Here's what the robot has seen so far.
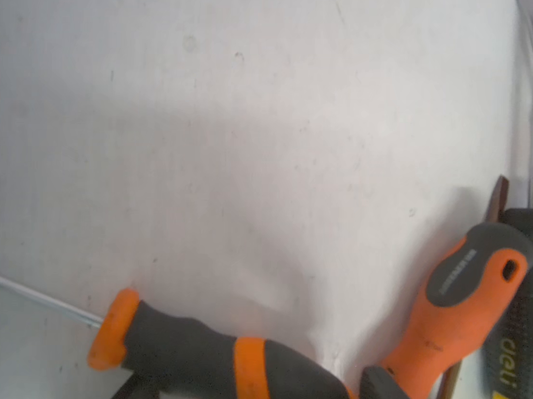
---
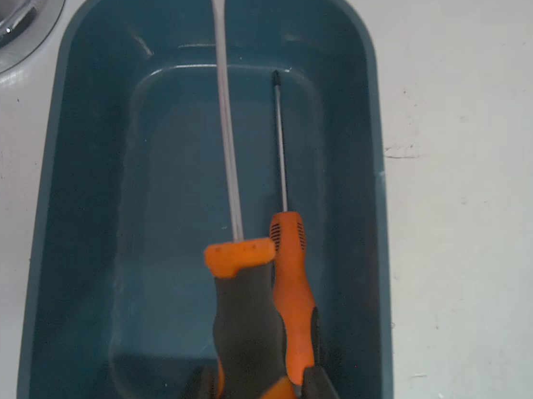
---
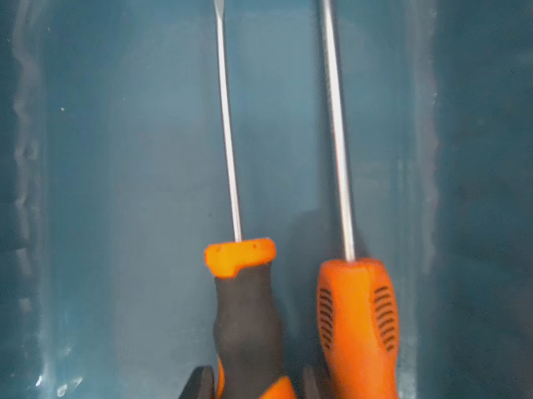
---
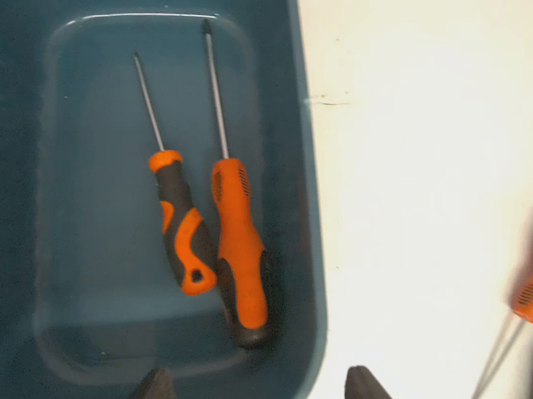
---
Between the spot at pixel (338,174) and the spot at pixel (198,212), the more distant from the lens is the spot at pixel (338,174).
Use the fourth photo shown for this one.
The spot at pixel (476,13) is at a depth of 0.270 metres.
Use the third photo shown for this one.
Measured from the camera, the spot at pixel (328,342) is 0.094 metres away.
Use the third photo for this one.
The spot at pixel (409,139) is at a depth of 0.105 metres.
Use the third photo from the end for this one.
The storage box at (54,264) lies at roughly 0.155 metres from the camera.
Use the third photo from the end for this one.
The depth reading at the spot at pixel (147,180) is 0.213 metres.
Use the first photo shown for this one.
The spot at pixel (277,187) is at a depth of 0.110 metres.
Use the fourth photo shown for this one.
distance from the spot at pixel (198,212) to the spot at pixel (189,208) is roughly 0.006 metres
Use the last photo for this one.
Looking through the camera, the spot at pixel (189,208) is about 0.179 metres away.
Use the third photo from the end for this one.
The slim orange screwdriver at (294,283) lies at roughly 0.187 metres from the camera.
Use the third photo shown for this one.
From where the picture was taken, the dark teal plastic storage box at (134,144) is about 0.108 metres away.
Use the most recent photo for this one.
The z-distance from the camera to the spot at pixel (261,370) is 0.169 metres.
